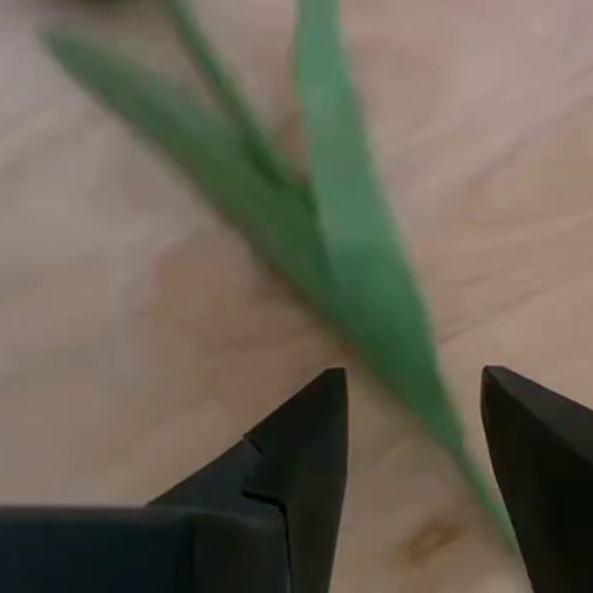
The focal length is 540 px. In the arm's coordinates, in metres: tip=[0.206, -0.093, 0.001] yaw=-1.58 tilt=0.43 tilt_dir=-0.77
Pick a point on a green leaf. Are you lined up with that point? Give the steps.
Green leaf: pixel (387, 331)
Going straight down, the gripper lands at: (390, 383)
Gap right in the image ~ -0.002 m
Gap up in the image ~ 0.012 m
Image right, in the arm's axes = (cos(yaw), sin(yaw)) = (cos(-1.58), sin(-1.58)) = (-0.009, -1.000)
Image up, in the arm's axes = (-sin(yaw), cos(yaw)) = (1.000, -0.009)
Move = gap right * image right + gap up * image up = -0.002 * (-0.009, -1.000) + 0.012 * (1.000, -0.009) = (0.012, 0.002) m
Goal = tip + move = (0.206, -0.093) + (0.012, 0.002) = (0.218, -0.091) m
Length of the move = sqrt(0.012**2 + 0.002**2) = 0.012 m
Lined up (within 0.02 m)? 0.012 < 0.02, so yes
